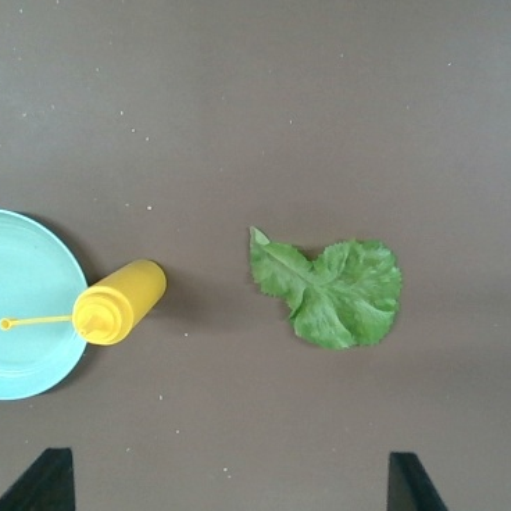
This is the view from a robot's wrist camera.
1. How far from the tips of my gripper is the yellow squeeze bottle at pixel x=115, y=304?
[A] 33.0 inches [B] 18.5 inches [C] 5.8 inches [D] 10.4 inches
[D] 10.4 inches
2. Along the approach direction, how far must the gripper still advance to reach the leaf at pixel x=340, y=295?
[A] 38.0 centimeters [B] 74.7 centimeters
[A] 38.0 centimeters
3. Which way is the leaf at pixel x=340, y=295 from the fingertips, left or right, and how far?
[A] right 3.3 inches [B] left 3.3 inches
[A] right 3.3 inches
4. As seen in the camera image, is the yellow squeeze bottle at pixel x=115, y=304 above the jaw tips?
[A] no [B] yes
[B] yes
